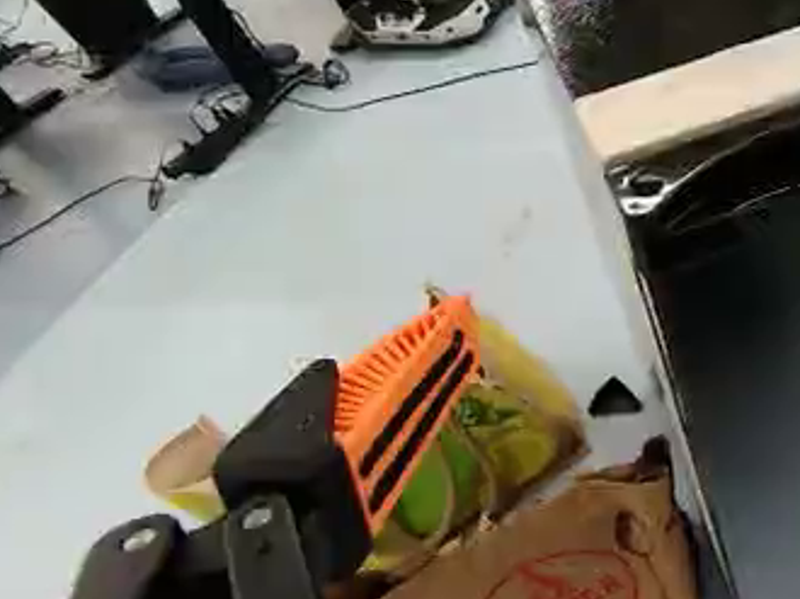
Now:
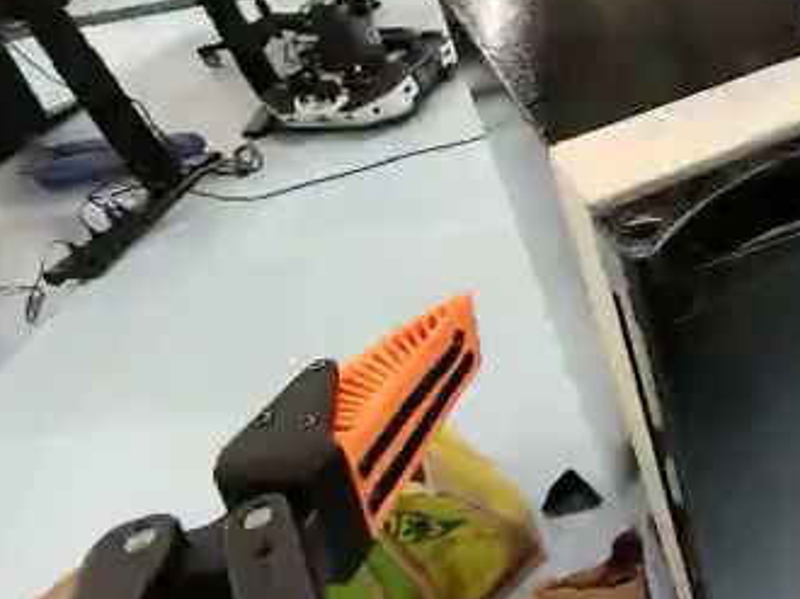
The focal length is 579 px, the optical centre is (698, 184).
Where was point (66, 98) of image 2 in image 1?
[173, 6]
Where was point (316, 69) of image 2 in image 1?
out of view
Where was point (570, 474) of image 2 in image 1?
[614, 381]
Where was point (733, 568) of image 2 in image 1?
[739, 487]
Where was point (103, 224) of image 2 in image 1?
[211, 125]
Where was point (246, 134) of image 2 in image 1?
[333, 48]
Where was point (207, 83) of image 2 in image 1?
out of view
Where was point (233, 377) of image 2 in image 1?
[325, 270]
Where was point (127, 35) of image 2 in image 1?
out of view
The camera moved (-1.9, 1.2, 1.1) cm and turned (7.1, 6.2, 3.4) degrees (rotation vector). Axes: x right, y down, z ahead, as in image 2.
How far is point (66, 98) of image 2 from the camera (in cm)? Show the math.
In image 1: (173, 6)
Lens distortion: too large to triangulate
Depth ~ 246.3 cm
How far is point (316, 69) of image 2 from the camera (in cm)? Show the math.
In image 1: out of view, so can't triangulate
Depth ~ 199.5 cm
